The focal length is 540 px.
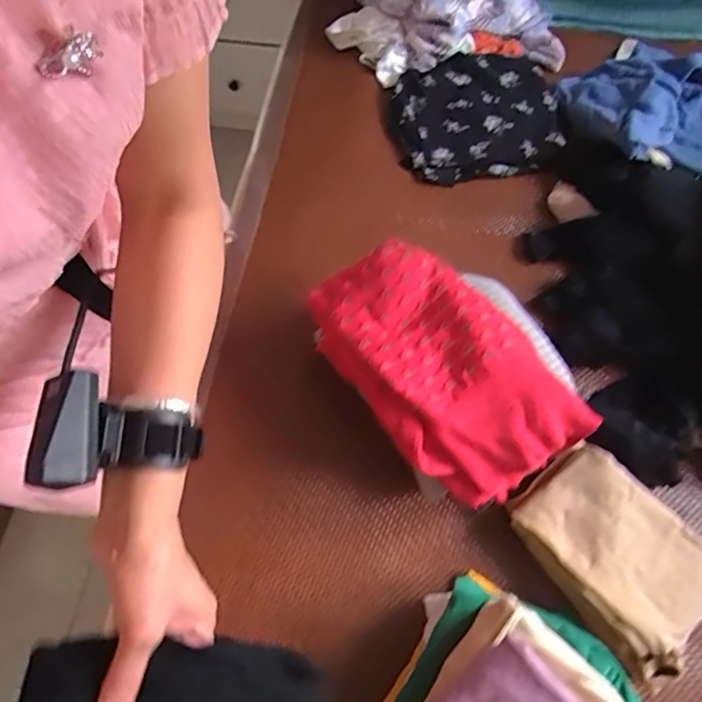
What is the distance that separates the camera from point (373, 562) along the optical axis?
0.602 meters

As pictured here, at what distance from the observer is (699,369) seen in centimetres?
66.1

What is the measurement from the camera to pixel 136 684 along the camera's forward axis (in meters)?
0.312

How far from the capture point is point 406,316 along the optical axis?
60.0cm

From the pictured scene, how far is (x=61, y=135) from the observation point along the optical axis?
21.6 centimetres

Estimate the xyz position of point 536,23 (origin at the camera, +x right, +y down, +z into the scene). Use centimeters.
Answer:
(30.3, -53.5, 87.8)

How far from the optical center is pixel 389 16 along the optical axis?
0.850 meters

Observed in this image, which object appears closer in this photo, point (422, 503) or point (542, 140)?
point (422, 503)

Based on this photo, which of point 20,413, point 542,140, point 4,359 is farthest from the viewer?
point 542,140

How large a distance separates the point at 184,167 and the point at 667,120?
747mm

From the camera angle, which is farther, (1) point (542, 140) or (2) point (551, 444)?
(1) point (542, 140)

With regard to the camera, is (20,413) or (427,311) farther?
(427,311)

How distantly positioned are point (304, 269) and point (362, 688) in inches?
23.26

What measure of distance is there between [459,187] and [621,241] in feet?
0.794

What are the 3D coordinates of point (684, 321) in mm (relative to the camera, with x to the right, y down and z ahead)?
(429, -38, 691)

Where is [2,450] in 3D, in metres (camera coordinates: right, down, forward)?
(-0.315, 0.090, 0.487)

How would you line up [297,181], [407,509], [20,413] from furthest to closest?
1. [297,181]
2. [407,509]
3. [20,413]

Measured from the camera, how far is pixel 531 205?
31.17 inches

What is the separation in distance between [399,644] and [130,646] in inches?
13.22

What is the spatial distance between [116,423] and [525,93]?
0.786m

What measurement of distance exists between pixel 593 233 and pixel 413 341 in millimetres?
352

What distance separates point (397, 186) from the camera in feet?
2.677

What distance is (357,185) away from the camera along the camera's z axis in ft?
2.776
